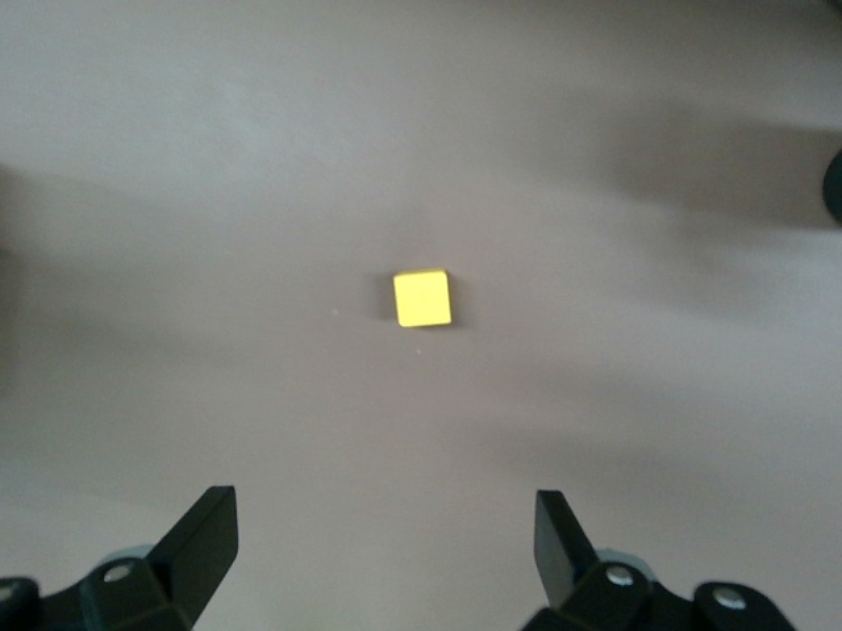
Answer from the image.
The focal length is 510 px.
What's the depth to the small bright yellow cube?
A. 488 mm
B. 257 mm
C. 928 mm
A
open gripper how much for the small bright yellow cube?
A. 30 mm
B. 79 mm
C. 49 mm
C
